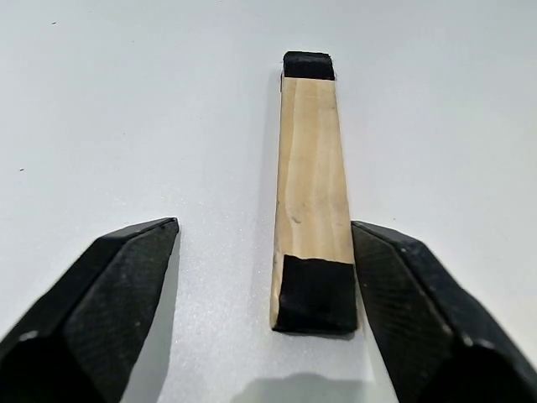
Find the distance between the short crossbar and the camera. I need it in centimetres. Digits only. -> 9.9
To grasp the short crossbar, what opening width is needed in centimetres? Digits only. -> 2.7
